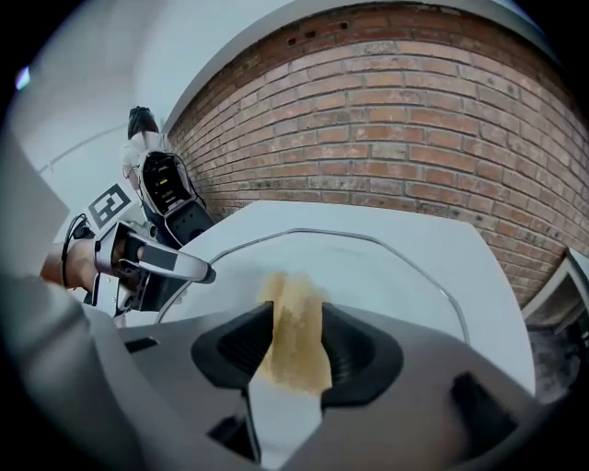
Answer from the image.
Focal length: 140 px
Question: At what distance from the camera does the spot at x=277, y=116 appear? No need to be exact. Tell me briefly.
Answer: The spot at x=277, y=116 appears at a camera distance of 47cm.

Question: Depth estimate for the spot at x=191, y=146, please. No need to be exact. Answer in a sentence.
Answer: Looking through the camera, the spot at x=191, y=146 is about 86cm away.

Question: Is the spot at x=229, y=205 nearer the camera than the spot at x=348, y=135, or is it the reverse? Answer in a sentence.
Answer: Measured from the camera, the closer of the spot at x=229, y=205 and the spot at x=348, y=135 is the spot at x=348, y=135.

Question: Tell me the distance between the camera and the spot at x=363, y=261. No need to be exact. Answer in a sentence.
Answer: From the viewpoint of this photo, the spot at x=363, y=261 is 24cm away.

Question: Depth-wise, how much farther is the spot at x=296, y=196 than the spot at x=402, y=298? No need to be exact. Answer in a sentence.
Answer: The range offset of the spot at x=296, y=196 beyond the spot at x=402, y=298 is 48cm.

